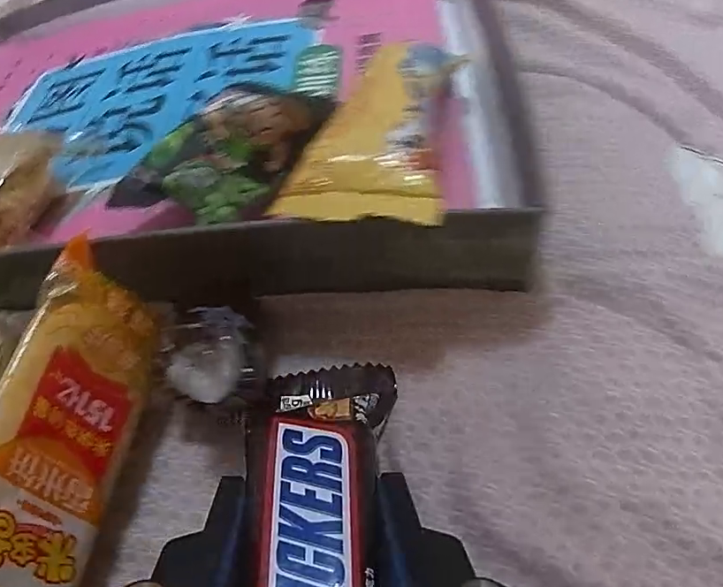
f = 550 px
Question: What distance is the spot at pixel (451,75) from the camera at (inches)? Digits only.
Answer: 7.4

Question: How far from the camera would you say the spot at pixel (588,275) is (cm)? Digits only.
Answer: 14.1

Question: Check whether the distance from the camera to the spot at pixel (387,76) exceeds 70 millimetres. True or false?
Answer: True

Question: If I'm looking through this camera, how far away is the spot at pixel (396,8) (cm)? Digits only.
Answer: 23.8

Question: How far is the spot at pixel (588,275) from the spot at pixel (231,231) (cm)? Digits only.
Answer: 9.5

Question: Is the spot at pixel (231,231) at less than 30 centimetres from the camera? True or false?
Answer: True

